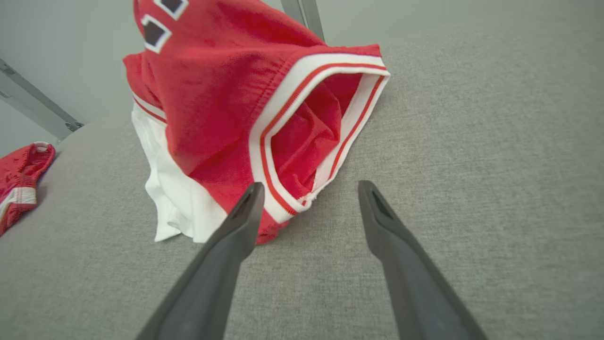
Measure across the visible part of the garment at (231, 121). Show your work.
Actual span ≈ 21.0 cm
Endpoints: (133, 121), (365, 121)
Apparent span = 365 - 133 = 232 px
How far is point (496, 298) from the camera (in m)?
0.107
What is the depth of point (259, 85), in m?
0.127
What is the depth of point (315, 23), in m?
0.550
